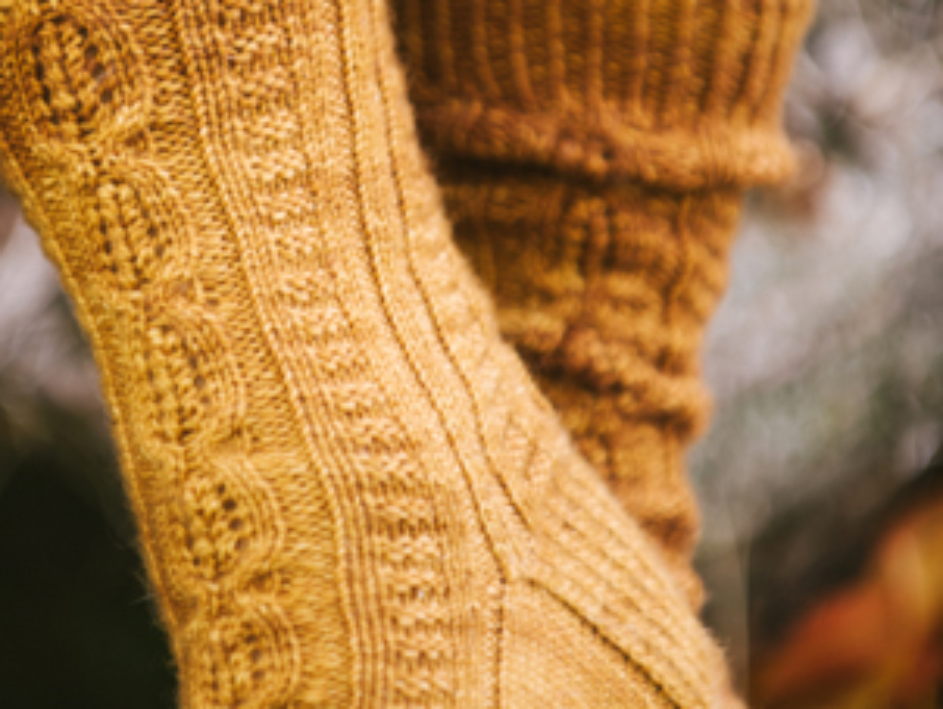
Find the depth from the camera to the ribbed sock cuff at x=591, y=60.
Around 18.9 in.
